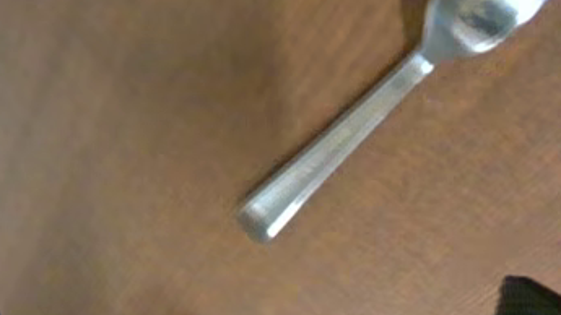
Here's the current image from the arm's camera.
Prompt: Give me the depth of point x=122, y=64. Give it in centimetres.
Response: 26.2 centimetres

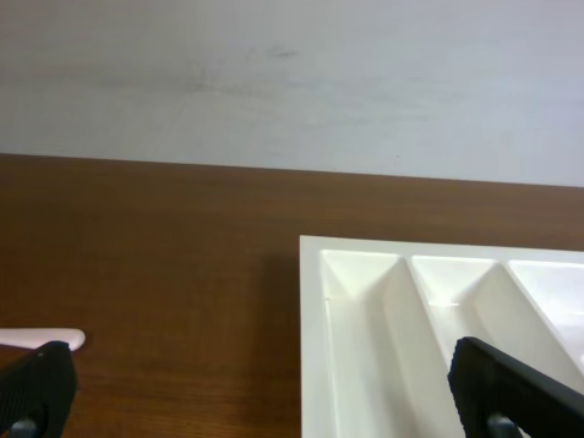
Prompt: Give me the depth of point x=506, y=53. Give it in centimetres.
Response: 53.8 centimetres

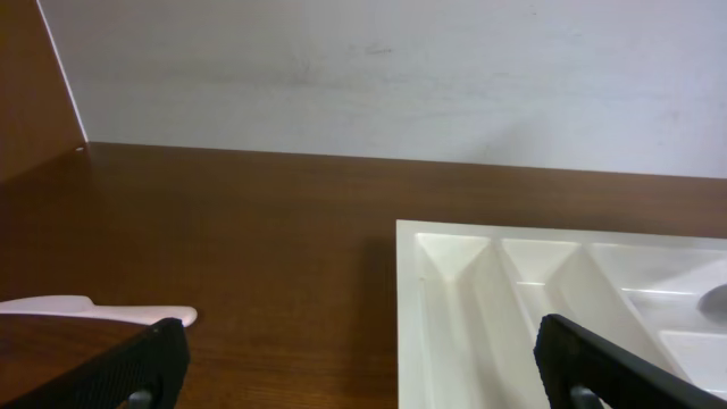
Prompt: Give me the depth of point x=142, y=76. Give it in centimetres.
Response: 58.2 centimetres

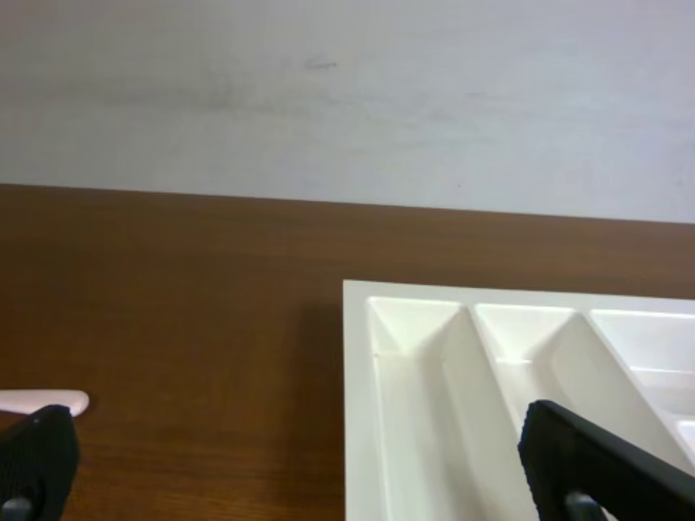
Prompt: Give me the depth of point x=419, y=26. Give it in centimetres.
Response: 52.3 centimetres

